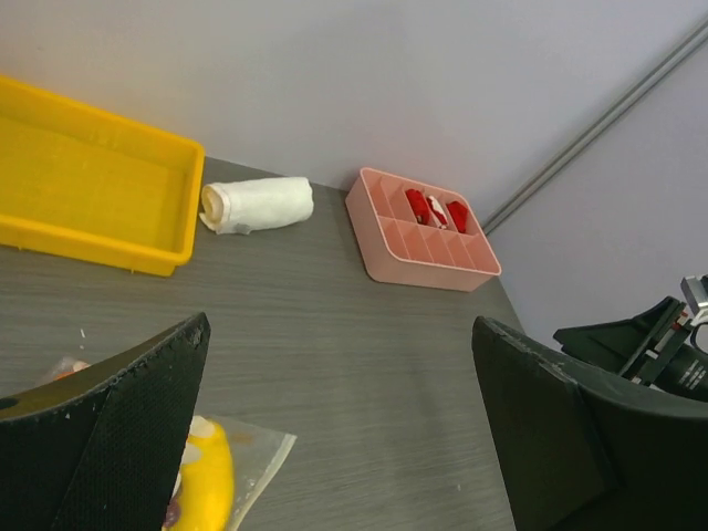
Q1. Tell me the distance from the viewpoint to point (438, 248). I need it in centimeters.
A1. 90 cm

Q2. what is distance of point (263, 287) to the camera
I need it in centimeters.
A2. 67 cm

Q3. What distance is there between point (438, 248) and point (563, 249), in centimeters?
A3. 30 cm

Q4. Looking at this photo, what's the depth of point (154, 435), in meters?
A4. 0.11 m

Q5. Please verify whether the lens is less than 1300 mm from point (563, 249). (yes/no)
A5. yes

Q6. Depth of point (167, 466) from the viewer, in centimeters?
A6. 11 cm

